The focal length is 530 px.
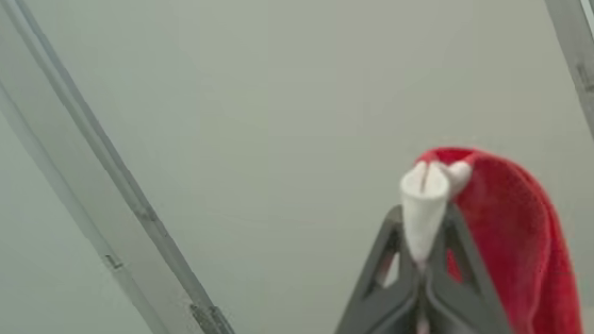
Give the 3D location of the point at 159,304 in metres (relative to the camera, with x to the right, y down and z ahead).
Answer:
(-0.303, 0.314, 1.269)

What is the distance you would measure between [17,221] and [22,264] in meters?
0.083

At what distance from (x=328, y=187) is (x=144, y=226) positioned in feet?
1.810

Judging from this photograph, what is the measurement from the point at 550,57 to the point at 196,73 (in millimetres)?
620

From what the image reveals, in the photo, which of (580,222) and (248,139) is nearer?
(580,222)

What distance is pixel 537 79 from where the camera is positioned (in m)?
0.617

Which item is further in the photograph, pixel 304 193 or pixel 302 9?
pixel 304 193

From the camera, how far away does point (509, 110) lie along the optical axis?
654mm

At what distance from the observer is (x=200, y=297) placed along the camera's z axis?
131.9 centimetres

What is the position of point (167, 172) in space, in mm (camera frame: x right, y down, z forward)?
(-262, 14, 1178)

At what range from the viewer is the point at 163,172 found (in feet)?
3.894

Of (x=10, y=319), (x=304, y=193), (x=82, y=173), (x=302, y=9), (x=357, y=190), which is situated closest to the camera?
(x=302, y=9)

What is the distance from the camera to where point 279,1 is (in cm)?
81.1

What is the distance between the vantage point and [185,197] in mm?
1182

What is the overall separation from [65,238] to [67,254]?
3.3 cm

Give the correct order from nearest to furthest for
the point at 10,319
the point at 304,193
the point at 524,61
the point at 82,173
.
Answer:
1. the point at 524,61
2. the point at 304,193
3. the point at 10,319
4. the point at 82,173

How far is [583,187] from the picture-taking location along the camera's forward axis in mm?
635

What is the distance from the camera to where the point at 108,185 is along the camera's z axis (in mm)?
1264

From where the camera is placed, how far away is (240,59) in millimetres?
909

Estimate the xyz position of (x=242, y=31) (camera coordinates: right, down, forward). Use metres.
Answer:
(-0.083, -0.217, 0.883)

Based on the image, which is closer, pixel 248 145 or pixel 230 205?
pixel 248 145

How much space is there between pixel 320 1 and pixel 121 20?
44.5cm

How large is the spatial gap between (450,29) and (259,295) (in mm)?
752
